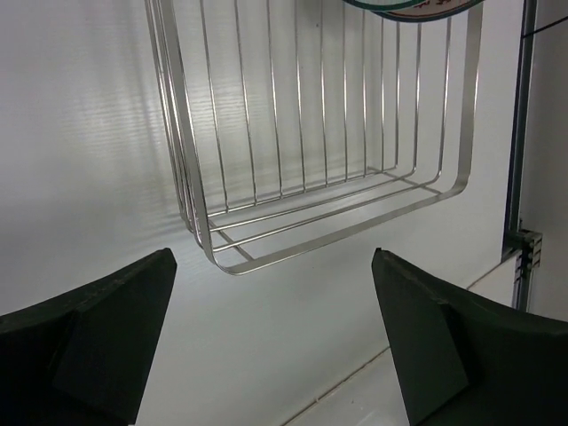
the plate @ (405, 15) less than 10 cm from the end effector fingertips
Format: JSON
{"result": false}
